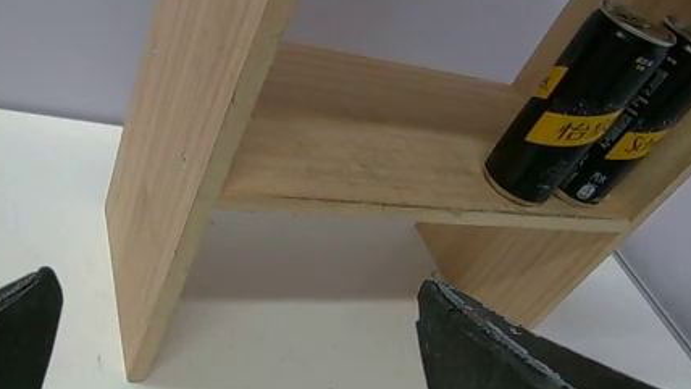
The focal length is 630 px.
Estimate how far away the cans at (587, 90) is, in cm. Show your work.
Actual size ≈ 15.0 cm
Endpoints: (510, 198), (641, 16)
Apparent size = √((641 − 510)² + (198 − 16)²) = 224 px
Depth = focal length × actual size / apparent size = 630 × 15.0 / 224 = 42.2 cm
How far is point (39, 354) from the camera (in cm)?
13.9
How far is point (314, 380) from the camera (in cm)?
57.4
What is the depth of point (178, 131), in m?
0.412
